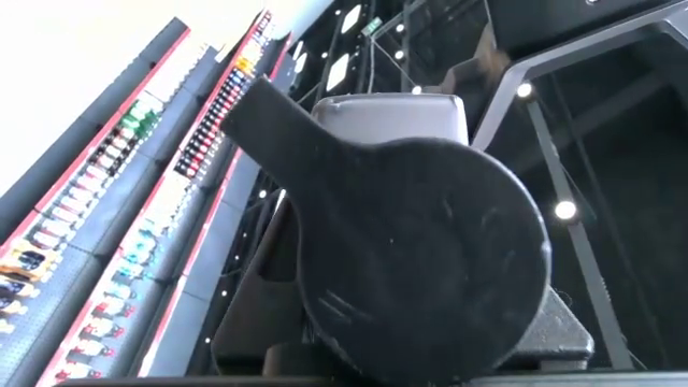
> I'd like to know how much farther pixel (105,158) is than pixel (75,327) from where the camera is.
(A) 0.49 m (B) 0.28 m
B
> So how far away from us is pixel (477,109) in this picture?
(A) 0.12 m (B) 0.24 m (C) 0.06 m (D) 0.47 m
B
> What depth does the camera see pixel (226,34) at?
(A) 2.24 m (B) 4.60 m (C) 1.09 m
C
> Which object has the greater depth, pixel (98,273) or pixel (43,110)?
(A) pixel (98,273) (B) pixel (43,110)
A
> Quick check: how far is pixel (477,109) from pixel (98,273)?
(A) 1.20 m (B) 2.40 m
B
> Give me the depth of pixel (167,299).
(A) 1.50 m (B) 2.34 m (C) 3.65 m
B
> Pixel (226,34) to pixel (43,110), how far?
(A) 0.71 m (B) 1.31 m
A
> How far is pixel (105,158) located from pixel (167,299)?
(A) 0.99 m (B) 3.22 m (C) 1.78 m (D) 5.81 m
A
